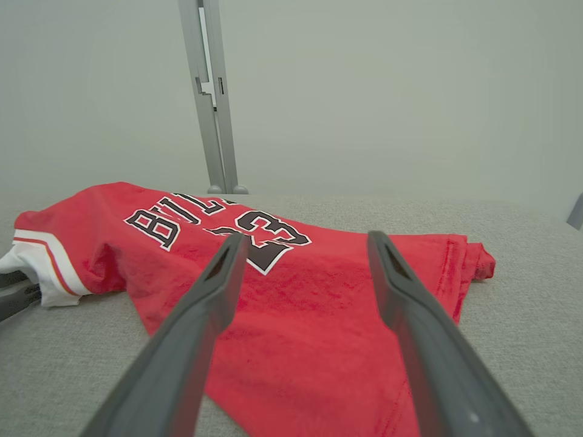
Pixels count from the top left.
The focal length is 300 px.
depth order pixel 64,365 vs pixel 487,53 - farther: pixel 487,53
pixel 194,297 depth (from camera): 81 millimetres
depth to pixel 222,297: 85 millimetres
nearer the camera, pixel 539,48 or pixel 529,220: pixel 529,220
